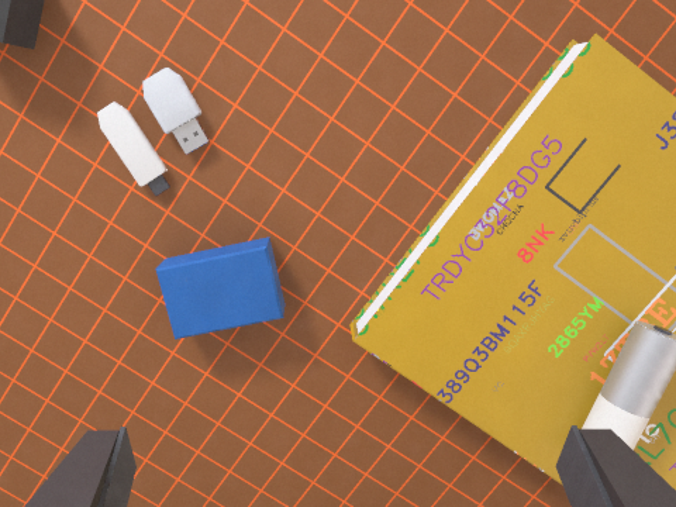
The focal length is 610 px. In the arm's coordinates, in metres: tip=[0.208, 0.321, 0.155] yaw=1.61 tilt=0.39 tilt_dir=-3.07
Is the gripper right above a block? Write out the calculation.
Block: at (221, 288)
Spot straight below the gripper: (327, 270)
Gap right in the image ~ -0.046 m
Gap up in the image ~ -0.002 m
Image right, in the arm's axes = (cos(yaw), sin(yaw)) = (cos(1.61), sin(1.61)) = (-0.039, 0.999)
Image up, in the arm's axes = (-sin(yaw), cos(yaw)) = (-0.999, -0.039)
Move = gap right * image right + gap up * image up = -0.046 * (-0.039, 0.999) + (-0.002) * (-0.999, -0.039) = (0.004, -0.046) m
Target = tip + move = (0.208, 0.321) + (0.004, -0.046) = (0.212, 0.275) m
Length of the move = sqrt(0.004**2 + (-0.046)**2) = 0.046 m
Lined up (within 0.02 m)? 0.046 >= 0.02, so no
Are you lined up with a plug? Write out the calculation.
Plug: at (175, 109)
Spot straight below the gripper: (327, 270)
Gap right in the image ~ -0.065 m
Gap up in the image ~ 0.075 m
Image right, in the arm's axes = (cos(yaw), sin(yaw)) = (cos(1.61), sin(1.61)) = (-0.039, 0.999)
Image up, in the arm's axes = (-sin(yaw), cos(yaw)) = (-0.999, -0.039)
Move = gap right * image right + gap up * image up = -0.065 * (-0.039, 0.999) + 0.075 * (-0.999, -0.039) = (-0.072, -0.068) m
Target = tip + move = (0.208, 0.321) + (-0.072, -0.068) = (0.136, 0.253) m
Length of the move = sqrt((-0.072)**2 + (-0.068)**2) = 0.099 m
Lined up (within 0.02 m)? 0.099 >= 0.02, so no
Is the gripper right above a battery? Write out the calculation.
Battery: at (637, 382)
Spot straight below the gripper: (327, 270)
Gap right in the image ~ 0.127 m
Gap up in the image ~ -0.037 m
Image right, in the arm's axes = (cos(yaw), sin(yaw)) = (cos(1.61), sin(1.61)) = (-0.039, 0.999)
Image up, in the arm's axes = (-sin(yaw), cos(yaw)) = (-0.999, -0.039)
Move = gap right * image right + gap up * image up = 0.127 * (-0.039, 0.999) + (-0.037) * (-0.999, -0.039) = (0.032, 0.128) m
Target = tip + move = (0.208, 0.321) + (0.032, 0.128) = (0.240, 0.449) m
Length of the move = sqrt(0.032**2 + 0.128**2) = 0.132 m
Lined up (within 0.02 m)? 0.132 >= 0.02, so no
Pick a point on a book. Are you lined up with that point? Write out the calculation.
Book: at (578, 273)
Spot straight below the gripper: (327, 270)
Gap right in the image ~ 0.107 m
Gap up in the image ~ 0.004 m
Image right, in the arm's axes = (cos(yaw), sin(yaw)) = (cos(1.61), sin(1.61)) = (-0.039, 0.999)
Image up, in the arm's axes = (-sin(yaw), cos(yaw)) = (-0.999, -0.039)
Move = gap right * image right + gap up * image up = 0.107 * (-0.039, 0.999) + 0.004 * (-0.999, -0.039) = (-0.008, 0.107) m
Target = tip + move = (0.208, 0.321) + (-0.008, 0.107) = (0.200, 0.428) m
Length of the move = sqrt((-0.008)**2 + 0.107**2) = 0.107 m
Lined up (within 0.02 m)? 0.107 >= 0.02, so no
